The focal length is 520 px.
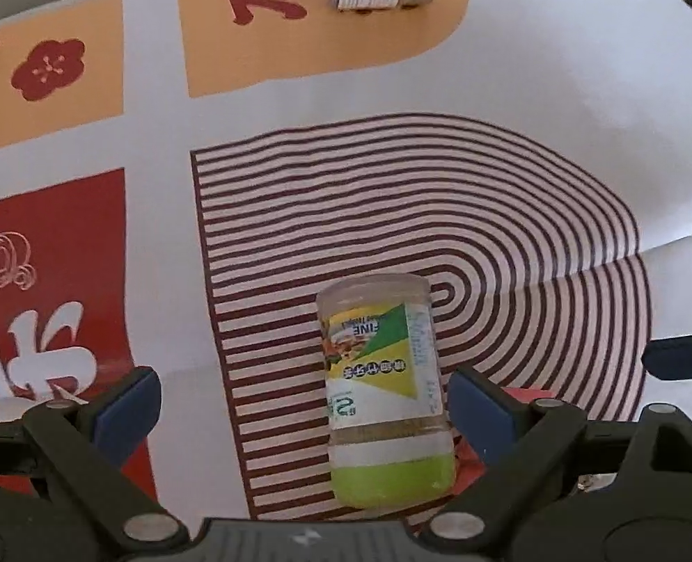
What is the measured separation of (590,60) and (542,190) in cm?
13.5

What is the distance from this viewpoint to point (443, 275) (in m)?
0.24

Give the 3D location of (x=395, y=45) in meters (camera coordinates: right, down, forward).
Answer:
(0.033, -0.146, 0.301)

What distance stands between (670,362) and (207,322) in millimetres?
189

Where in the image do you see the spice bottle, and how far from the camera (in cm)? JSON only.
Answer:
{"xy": [384, 384], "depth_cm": 17.2}

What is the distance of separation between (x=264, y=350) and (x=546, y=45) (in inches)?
10.76

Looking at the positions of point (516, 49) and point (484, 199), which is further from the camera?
point (516, 49)

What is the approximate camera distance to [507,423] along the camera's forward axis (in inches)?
4.37

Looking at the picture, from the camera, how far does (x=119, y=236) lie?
0.767ft

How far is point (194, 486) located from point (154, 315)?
7.6 cm

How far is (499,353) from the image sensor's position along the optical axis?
0.23 meters

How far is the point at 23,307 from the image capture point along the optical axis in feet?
0.69

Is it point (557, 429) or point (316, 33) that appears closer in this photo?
point (557, 429)

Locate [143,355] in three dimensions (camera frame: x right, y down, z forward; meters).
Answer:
(-0.085, 0.032, 0.209)

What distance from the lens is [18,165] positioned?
249 millimetres

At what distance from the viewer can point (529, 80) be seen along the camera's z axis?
29.7 centimetres

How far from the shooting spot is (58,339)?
20.2 centimetres

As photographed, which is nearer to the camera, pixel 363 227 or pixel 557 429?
pixel 557 429

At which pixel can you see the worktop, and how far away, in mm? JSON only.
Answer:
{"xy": [555, 78], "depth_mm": 300}
